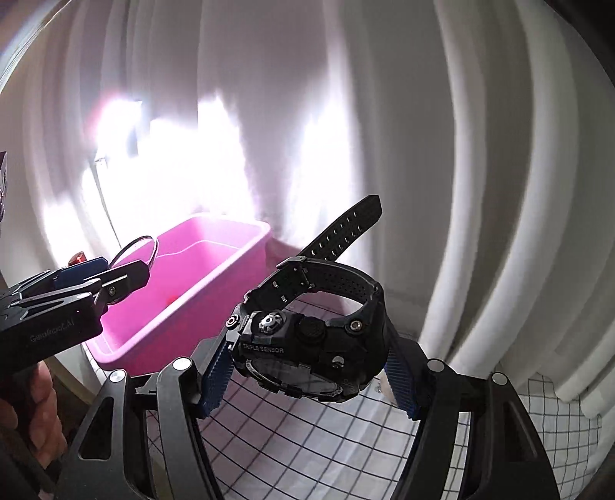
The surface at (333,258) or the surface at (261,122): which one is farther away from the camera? The surface at (261,122)
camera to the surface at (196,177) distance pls 0.467 m
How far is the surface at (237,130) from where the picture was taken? 0.345 m
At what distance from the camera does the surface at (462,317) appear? 0.281 m
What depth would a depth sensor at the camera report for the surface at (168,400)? 0.054 m
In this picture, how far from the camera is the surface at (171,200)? 0.442 m
